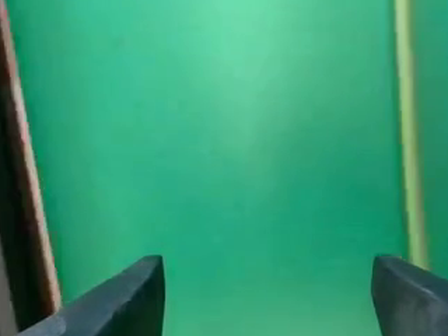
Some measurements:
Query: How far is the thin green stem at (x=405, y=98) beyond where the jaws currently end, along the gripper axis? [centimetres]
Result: Something like 3.0 centimetres.
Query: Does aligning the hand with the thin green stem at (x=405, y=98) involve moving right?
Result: yes
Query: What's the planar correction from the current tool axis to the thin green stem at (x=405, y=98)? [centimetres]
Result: Move the gripper 3.9 centimetres to the right and 3.9 centimetres up.
